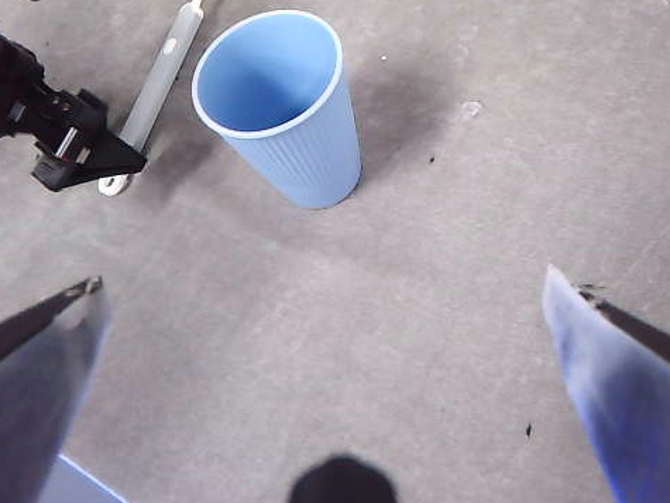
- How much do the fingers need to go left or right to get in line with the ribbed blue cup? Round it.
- 4cm left.
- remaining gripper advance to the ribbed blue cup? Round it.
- Approx. 26cm.
